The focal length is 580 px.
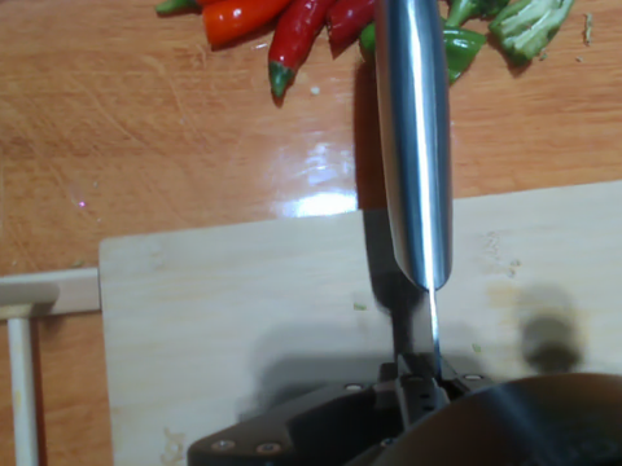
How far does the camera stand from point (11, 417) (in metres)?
0.274

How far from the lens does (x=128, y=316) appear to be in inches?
10.30

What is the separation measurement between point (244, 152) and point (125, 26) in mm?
86

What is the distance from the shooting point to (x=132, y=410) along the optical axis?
0.258m

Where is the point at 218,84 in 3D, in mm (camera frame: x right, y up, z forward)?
(-45, 73, 288)

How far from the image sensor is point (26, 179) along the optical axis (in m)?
0.284

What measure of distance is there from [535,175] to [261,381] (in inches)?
6.40

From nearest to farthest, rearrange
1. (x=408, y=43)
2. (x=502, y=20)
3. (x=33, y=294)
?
(x=408, y=43) → (x=33, y=294) → (x=502, y=20)

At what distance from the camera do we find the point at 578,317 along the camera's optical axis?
0.261m

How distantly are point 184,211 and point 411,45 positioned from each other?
14.9 cm

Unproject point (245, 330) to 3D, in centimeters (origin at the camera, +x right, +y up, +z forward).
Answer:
(-2.9, -4.3, 26.0)

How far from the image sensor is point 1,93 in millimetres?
288

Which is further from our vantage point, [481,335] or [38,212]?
[38,212]

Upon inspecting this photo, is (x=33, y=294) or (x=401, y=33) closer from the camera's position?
(x=401, y=33)

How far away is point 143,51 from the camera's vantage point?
0.290 meters

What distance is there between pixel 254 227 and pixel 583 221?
0.488ft

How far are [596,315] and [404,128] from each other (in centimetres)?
14.9

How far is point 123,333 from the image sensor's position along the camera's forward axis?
0.856ft

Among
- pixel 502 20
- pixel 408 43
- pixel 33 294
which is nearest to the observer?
pixel 408 43

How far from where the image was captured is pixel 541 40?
10.71 inches

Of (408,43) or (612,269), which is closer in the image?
(408,43)

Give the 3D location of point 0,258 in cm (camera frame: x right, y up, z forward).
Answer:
(-14.6, -1.2, 28.1)

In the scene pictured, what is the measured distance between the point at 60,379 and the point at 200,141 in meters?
0.129
